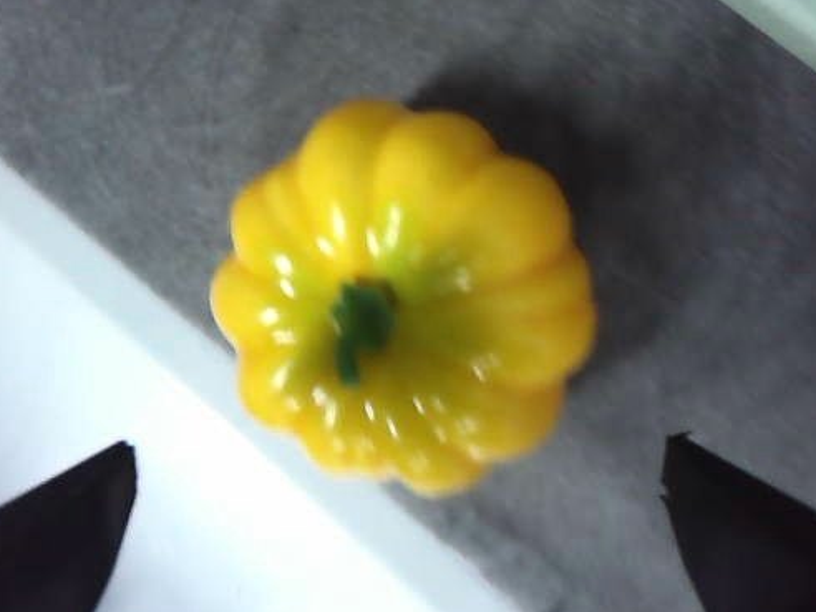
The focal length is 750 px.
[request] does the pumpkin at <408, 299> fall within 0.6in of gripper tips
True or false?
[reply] False.
